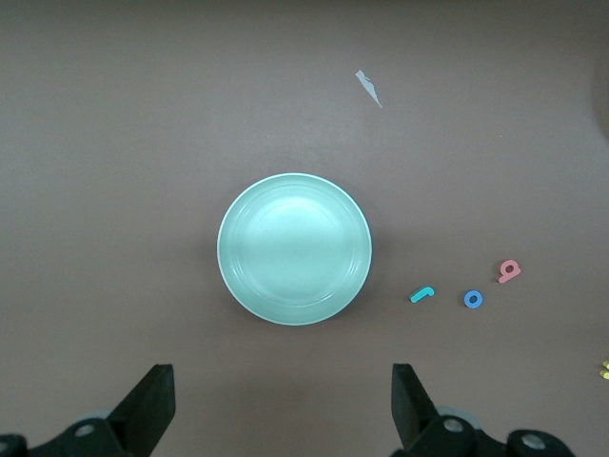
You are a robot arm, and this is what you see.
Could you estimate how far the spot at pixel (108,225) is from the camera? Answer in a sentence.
It's roughly 19.5 inches from the lens.
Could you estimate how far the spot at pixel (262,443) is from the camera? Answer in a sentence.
It's roughly 21.2 inches from the lens.
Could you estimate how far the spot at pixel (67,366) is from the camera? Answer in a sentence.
It's roughly 20.6 inches from the lens.
